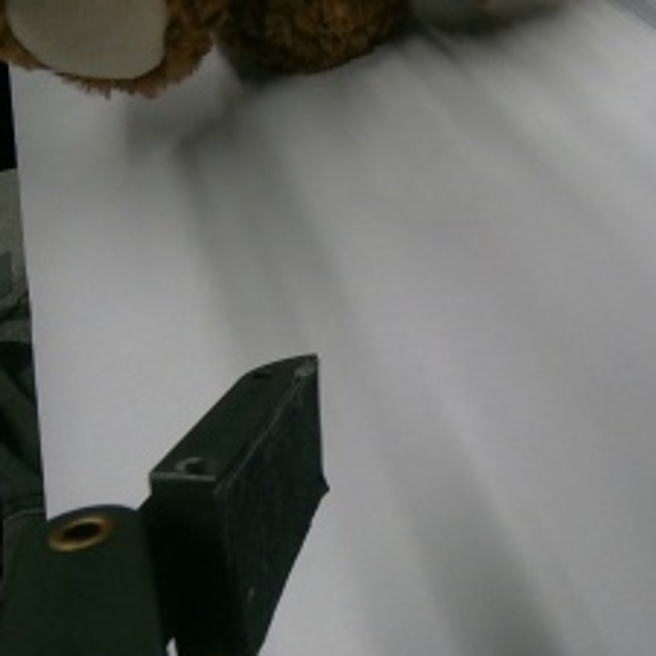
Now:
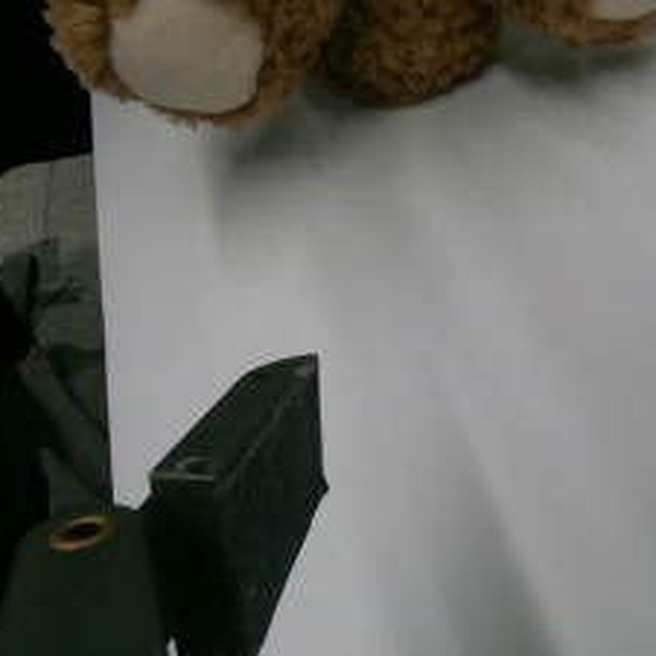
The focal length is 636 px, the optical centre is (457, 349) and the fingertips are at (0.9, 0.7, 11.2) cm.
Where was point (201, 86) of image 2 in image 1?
[109, 51]
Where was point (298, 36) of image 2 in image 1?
out of view
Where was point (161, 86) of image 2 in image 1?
[68, 51]
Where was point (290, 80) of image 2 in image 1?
[198, 41]
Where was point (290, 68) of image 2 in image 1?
[196, 28]
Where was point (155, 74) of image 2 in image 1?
[60, 39]
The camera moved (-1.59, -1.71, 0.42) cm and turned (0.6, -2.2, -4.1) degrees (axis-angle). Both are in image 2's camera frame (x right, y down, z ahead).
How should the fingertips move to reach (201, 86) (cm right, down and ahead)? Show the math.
In image 1: (109, 51)
Lens distortion: small
With the camera's turn undone = (109, 51) rotated by (-0.6, 2.2, 4.1) degrees = (163, 42)
Shift in y = 42 - 86 = -44 px
Pixels from centre = 42 - 349 = -307 px
Depth = (focal length · move down - pixels from centre · move ahead) / shift = (636 · (-1.71) - (-307) · 0.42) / (-44) = (-1087.56 - (-128.94)) / (-44) = -958.62 / (-44) = 21.8 cm
Right of the camera ≈ -8.9 cm
Down from the camera ≈ -9.1 cm
Offset = (right, down, depth) - fingertips = (-8.9, -9.1, 21.8) - (0.9, 0.7, 11.2) = (-9.8, -9.8, 10.6) cm
Between the fingers? no
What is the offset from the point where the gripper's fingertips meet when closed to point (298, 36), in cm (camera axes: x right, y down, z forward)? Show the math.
In image 1: out of view, so can't triangulate
Depth ≈ 21.9 cm
Right of the camera = (x - centre x) · depth / focal length = (298 - 457) · 21.9 / 636 = -5.5 cm
Down from the camera = (y - centre y) · depth / focal length = (36 - 349) · 21.9 / 636 = -10.8 cm
Offset = (right, down, depth) - fingertips = (-5.5, -10.8, 21.9) - (0.9, 0.7, 11.2) = (-6.4, -11.5, 10.7) cm
Between the fingers? no
